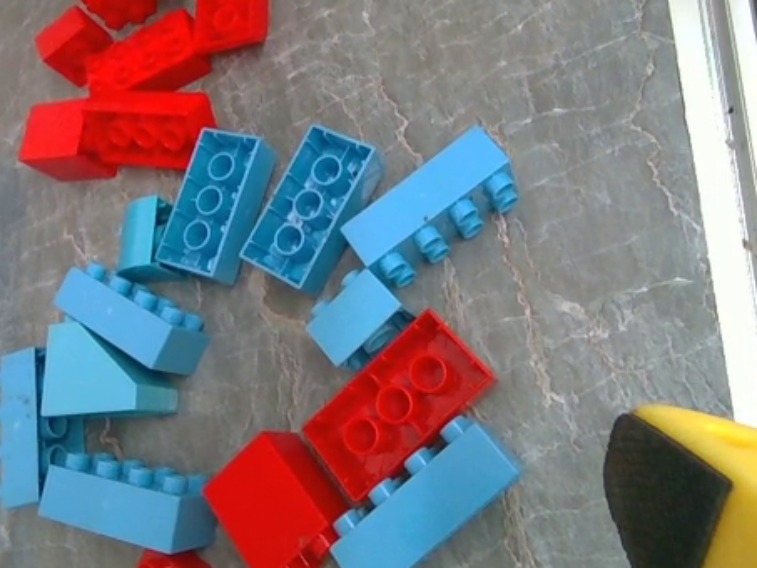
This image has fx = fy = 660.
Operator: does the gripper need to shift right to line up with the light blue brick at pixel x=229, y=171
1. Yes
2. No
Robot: 2
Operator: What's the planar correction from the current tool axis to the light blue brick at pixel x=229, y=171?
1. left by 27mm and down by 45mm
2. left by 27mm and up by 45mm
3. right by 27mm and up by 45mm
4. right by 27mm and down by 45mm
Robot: 1
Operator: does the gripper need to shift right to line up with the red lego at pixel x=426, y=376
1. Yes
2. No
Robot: 1
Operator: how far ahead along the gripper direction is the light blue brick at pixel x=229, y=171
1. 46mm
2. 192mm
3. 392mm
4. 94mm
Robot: 2
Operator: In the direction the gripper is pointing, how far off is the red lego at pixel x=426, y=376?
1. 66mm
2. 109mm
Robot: 2
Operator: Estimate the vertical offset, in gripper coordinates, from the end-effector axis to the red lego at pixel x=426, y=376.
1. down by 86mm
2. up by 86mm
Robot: 1
